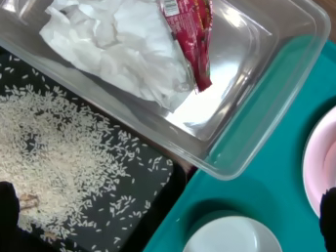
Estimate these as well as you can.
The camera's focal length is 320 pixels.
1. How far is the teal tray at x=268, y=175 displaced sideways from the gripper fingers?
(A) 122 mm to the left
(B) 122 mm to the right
B
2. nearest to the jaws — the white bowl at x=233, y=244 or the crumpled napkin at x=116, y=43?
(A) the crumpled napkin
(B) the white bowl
A
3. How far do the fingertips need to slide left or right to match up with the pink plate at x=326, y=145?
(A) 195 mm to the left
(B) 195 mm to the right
B
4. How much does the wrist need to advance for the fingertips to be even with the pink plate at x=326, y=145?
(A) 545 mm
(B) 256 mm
B
